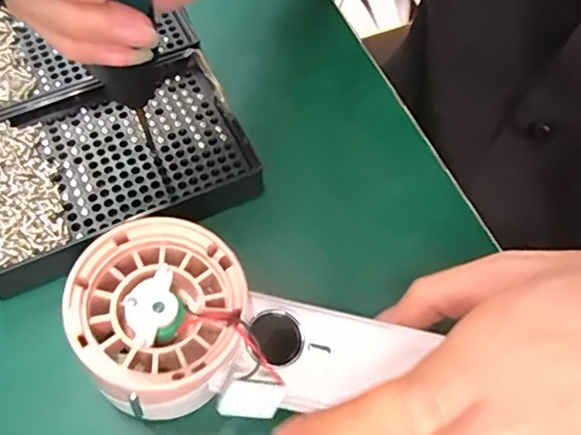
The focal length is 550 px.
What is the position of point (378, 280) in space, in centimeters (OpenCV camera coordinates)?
(4.2, 3.0, 26.7)

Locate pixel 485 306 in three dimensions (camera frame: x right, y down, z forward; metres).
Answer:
(0.065, 0.030, 0.189)

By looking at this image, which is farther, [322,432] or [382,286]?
[382,286]

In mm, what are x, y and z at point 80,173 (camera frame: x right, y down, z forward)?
(-104, -22, 267)

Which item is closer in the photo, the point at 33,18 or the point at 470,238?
the point at 33,18

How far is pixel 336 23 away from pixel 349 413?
0.255 meters

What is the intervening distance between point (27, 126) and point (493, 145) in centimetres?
23.5

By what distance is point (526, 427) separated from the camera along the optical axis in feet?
0.579

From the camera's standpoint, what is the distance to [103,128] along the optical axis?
28.0cm

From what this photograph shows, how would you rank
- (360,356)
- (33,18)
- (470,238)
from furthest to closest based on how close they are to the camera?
(470,238) > (360,356) > (33,18)

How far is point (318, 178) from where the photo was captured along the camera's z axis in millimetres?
292

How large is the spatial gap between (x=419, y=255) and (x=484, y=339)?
9.8 centimetres

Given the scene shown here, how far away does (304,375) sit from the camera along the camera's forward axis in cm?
20.0

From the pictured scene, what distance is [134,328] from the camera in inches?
7.62

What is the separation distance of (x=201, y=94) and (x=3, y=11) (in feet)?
0.443

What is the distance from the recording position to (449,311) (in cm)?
22.2

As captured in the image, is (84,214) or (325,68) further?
(325,68)

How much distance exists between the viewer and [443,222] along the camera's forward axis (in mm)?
277

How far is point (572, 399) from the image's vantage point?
6.91 inches

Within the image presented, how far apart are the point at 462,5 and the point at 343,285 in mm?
139

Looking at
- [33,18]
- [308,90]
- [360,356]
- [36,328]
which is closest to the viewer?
[33,18]

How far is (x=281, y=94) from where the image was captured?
12.49 inches
